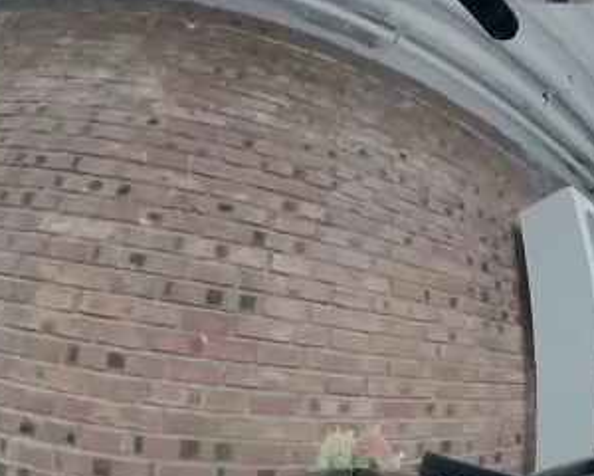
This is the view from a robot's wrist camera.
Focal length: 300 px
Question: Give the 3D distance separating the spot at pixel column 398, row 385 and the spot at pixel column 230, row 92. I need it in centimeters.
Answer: It's about 110.7 centimeters.

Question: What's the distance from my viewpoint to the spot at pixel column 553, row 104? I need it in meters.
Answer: 1.359 meters, roughly.

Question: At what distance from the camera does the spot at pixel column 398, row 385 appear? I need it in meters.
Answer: Approximately 0.749 meters.

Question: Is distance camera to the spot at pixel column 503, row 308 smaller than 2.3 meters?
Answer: yes

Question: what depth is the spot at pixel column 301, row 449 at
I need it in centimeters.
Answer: Maybe 61.2 centimeters.

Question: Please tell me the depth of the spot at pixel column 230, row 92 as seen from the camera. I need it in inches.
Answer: Looks like 41.9 inches.

